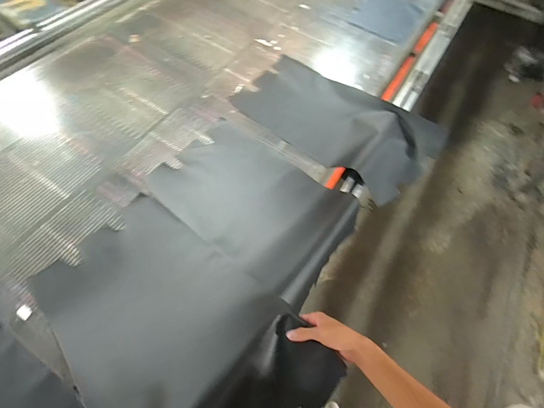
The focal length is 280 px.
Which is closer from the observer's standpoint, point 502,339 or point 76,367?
point 76,367

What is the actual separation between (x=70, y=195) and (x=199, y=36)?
781mm

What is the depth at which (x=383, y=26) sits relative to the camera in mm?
1356

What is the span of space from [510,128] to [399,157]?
1.94 meters

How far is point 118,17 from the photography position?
1.13 meters

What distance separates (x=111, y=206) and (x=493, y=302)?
1964mm

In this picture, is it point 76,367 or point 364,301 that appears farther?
point 364,301

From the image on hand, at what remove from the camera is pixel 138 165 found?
0.85 metres

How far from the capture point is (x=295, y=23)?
1.22m

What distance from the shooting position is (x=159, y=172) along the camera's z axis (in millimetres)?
829

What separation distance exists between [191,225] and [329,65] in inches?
33.81

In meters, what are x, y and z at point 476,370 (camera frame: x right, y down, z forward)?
(0.967, 0.785, 1.345)

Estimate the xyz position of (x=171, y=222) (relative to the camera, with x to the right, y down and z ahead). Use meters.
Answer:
(-0.272, 0.049, 0.769)

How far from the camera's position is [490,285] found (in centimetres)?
164.2

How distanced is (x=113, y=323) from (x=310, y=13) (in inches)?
51.55

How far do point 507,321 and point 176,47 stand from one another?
214.6 centimetres

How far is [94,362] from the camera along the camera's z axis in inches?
20.49

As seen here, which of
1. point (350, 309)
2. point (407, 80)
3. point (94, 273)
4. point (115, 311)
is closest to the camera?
point (115, 311)

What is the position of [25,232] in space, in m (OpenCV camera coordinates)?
(-0.637, 0.074, 0.732)

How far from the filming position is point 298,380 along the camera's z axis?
50.8cm

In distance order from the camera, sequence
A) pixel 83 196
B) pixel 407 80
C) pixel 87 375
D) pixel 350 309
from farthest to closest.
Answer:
pixel 350 309 → pixel 407 80 → pixel 83 196 → pixel 87 375

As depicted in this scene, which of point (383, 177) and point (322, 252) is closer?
point (322, 252)

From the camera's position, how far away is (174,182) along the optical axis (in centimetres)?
81.3
